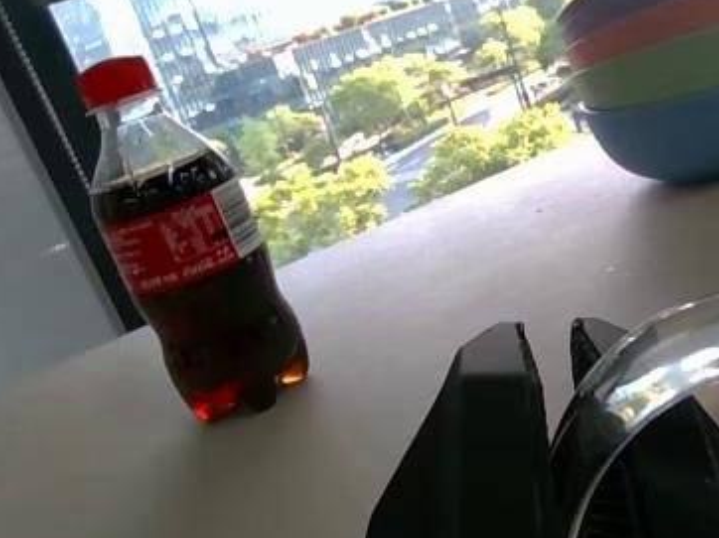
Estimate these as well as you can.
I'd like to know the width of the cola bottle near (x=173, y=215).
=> Best guess: 5.6 cm.
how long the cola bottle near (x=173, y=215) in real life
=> Around 15.1 cm, longest side.
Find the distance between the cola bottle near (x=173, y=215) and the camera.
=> Around 29.8 cm.
